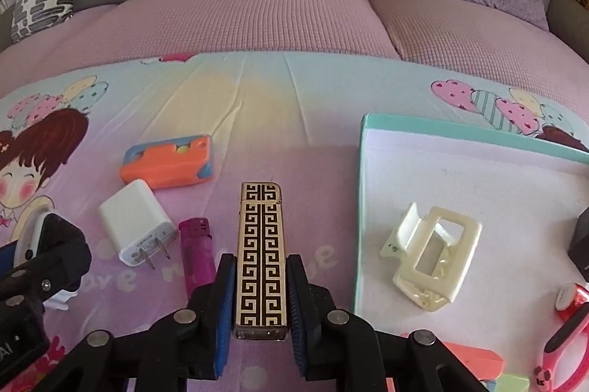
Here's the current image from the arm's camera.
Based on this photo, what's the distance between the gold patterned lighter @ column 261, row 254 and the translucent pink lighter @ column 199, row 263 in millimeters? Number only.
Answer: 61
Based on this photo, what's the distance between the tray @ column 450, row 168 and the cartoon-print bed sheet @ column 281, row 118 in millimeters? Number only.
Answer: 142
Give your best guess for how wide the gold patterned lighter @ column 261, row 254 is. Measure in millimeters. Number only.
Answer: 19
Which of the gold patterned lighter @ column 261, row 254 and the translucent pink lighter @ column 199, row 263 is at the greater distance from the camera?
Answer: translucent pink lighter
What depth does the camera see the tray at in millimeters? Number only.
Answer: 178
